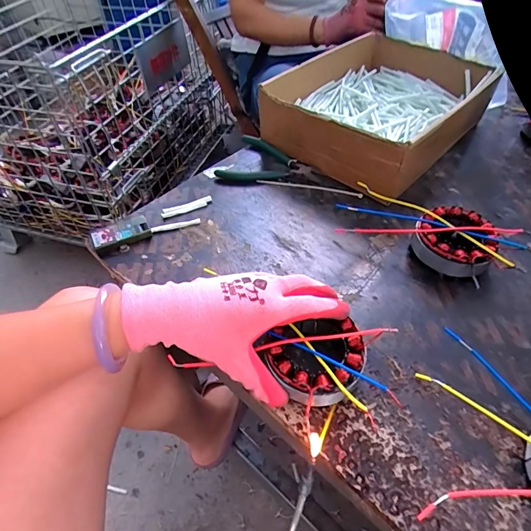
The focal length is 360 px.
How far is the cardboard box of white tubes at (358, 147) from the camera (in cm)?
58.2
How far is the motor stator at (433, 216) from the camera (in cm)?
43.2
